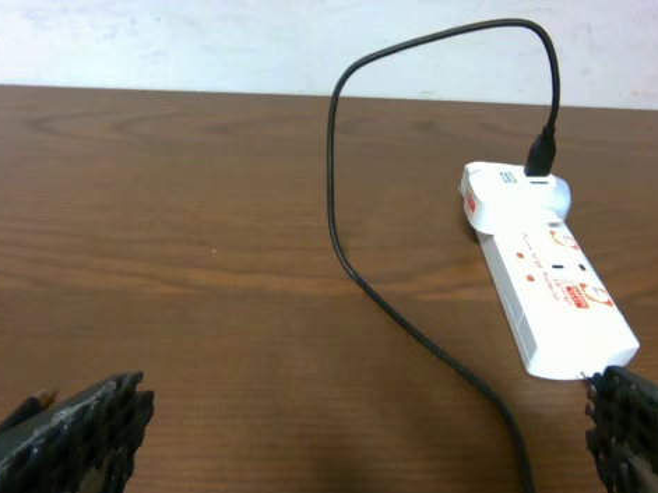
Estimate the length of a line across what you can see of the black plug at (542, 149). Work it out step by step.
Real span ≈ 3.3 cm
Edges: (534, 177), (549, 129)
Apparent span = √((549 − 534)² + (177 − 129)²) = 50 px
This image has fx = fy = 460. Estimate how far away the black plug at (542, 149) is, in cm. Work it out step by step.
Depth = focal length × real span ÷ apparent span = 460 × 3.3 ÷ 50 = 30.4 cm
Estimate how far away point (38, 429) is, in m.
0.065
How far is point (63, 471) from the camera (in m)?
0.066
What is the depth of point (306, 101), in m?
0.550
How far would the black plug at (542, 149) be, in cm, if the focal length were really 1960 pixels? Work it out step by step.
Depth = focal length × real span ÷ apparent span = 1960 × 3.3 ÷ 50 = 129.4 cm
